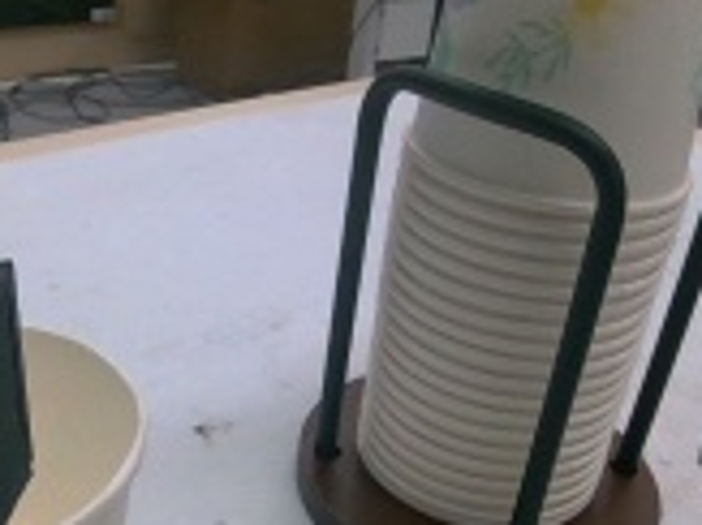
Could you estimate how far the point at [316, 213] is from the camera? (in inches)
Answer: It's roughly 18.6 inches from the lens.
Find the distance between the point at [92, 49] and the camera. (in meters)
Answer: Depth: 2.820 meters.
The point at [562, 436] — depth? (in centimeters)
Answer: About 22.3 centimeters.
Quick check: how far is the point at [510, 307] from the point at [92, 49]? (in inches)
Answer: About 110.3 inches.
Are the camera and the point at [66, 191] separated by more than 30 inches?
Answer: no
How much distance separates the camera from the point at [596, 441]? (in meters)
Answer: About 0.257 meters from the camera.
